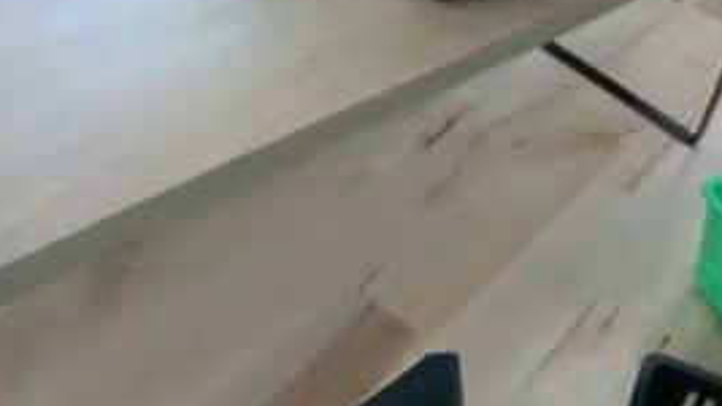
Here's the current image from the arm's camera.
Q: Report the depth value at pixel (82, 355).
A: Approximately 360 millimeters
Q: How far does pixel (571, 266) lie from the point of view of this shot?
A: Approximately 414 millimeters
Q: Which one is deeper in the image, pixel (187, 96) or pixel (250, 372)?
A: Pixel (250, 372)
